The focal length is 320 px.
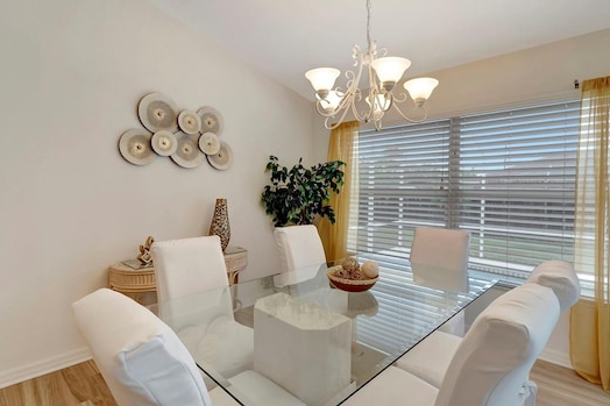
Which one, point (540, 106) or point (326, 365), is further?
point (540, 106)

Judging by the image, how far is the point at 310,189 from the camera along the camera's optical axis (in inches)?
129

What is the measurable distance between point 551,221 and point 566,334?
806mm

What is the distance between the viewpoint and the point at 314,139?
3.95m

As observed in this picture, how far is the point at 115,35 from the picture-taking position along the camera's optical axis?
2420 mm

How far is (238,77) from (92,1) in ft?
4.11

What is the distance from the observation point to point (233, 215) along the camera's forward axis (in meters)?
3.21

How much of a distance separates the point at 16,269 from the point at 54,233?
292 mm

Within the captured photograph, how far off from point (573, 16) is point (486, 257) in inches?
71.3

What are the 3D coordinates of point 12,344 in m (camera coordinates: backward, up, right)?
(-2.16, -0.92, -1.91)

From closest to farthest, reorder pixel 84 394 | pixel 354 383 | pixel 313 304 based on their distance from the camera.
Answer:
pixel 354 383 < pixel 313 304 < pixel 84 394

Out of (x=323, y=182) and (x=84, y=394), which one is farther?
(x=323, y=182)

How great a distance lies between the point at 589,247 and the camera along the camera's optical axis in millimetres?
2145

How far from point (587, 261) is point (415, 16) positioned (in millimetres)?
2071

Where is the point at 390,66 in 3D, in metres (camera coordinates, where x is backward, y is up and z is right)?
(-1.41, 0.62, 0.39)

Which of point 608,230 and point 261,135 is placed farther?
point 261,135

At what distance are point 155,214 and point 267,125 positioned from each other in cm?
146

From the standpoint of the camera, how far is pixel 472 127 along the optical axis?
8.87ft

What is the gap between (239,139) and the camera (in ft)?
10.5

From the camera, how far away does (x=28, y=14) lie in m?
2.09

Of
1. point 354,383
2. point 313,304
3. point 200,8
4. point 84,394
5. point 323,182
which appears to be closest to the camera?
point 354,383

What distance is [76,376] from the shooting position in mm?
2242

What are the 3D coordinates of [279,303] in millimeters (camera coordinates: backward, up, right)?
(-1656, -508, -126)
